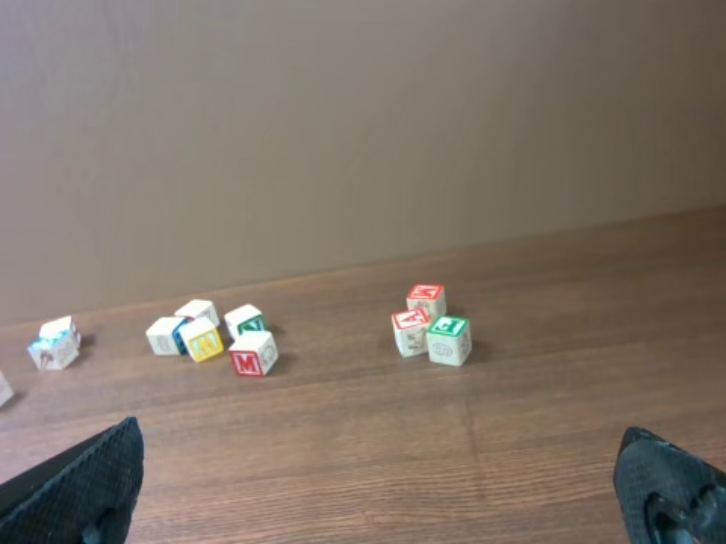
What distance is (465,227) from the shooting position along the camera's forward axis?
0.633 meters

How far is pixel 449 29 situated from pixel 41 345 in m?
0.557

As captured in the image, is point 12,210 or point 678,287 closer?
point 678,287

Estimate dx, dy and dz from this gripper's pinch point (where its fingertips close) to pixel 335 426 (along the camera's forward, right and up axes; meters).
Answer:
(0.284, -0.024, -0.085)

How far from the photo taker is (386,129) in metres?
0.577

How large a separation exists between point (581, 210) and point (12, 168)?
0.698 meters

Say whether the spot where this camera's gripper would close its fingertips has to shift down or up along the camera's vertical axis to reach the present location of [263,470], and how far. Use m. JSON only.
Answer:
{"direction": "down", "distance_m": 0.107}

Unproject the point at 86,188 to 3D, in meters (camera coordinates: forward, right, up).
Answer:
(0.598, -0.331, 0.101)

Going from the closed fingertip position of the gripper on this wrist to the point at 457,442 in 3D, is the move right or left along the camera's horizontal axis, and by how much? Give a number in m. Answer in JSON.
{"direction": "right", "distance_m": 0.064}

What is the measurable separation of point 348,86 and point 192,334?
0.319m

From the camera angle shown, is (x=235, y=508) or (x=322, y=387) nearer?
(x=235, y=508)

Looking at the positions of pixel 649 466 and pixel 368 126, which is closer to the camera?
pixel 649 466

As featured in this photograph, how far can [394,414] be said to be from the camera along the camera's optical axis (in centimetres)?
37.9

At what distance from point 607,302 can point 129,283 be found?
0.574m

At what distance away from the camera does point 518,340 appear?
43.7 cm

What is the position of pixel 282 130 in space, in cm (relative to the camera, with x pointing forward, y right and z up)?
(57.5, -9.3, 16.5)

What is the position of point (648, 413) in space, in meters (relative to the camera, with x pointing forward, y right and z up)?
(0.333, 0.199, -0.099)

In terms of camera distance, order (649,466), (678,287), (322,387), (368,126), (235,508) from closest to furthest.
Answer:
(649,466), (235,508), (322,387), (678,287), (368,126)

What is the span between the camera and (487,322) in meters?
0.471

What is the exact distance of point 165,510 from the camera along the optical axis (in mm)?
334

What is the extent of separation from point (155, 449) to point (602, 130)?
1.920ft

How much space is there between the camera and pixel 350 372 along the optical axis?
1.439 ft

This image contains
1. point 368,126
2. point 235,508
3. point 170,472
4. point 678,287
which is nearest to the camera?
point 235,508

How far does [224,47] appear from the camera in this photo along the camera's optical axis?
53.5 cm

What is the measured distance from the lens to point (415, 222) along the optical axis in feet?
2.060

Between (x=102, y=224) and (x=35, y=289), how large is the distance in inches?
5.42

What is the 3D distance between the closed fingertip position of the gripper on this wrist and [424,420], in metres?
0.286
